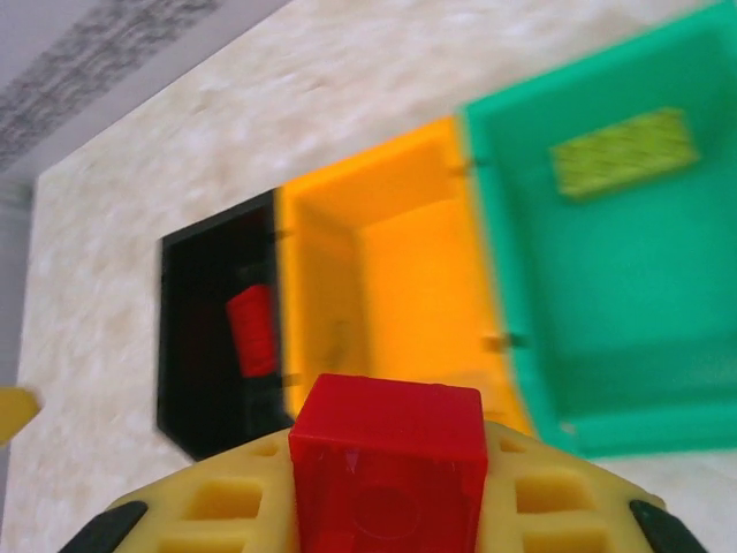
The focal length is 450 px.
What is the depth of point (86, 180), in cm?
58.4
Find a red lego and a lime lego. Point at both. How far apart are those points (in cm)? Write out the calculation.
Red lego: pixel (385, 461), depth ≈ 6.5 cm
Lime lego: pixel (623, 152), depth ≈ 24.1 cm
Gap in the image plane ≈ 16.5 cm
Depth gap = 24.1 - 6.5 = 17.6 cm
Distance = √(gap in the image plane² + depth gap²) = √(16.5² + 17.6²) = 24.1 cm
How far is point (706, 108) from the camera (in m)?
0.22
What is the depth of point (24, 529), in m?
0.50
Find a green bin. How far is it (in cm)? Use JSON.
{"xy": [609, 300], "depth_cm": 24.9}
